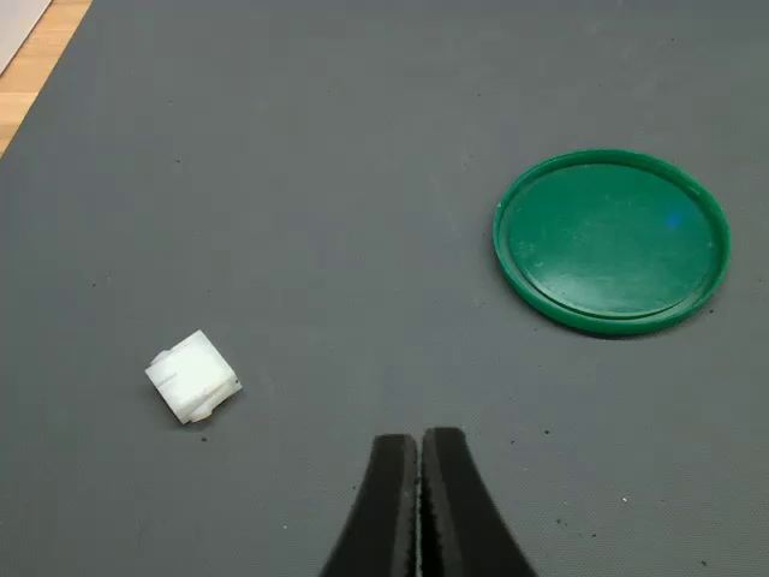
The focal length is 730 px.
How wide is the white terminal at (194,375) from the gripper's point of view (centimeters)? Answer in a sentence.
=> To fit around the white terminal at (194,375), the fingers should spread 2.4 cm.
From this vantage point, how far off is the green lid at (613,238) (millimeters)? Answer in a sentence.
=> The green lid at (613,238) appears at a camera distance of 278 mm.
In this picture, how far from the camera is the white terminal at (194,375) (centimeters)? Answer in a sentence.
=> Relative to the camera, the white terminal at (194,375) sits at a depth of 25.3 cm.
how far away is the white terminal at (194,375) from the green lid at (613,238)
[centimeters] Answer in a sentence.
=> From the green lid at (613,238) to the white terminal at (194,375) it is 16.2 cm.
